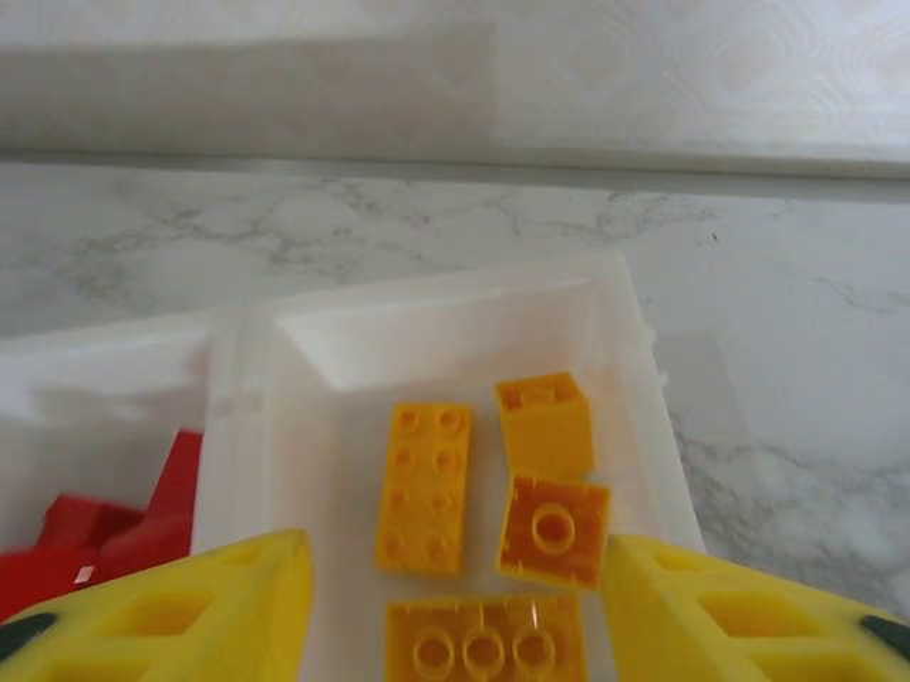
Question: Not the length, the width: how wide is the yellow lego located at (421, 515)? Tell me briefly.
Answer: Around 1.2 inches, I'd say.

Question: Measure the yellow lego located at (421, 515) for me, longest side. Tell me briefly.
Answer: 2.4 inches, roughly.

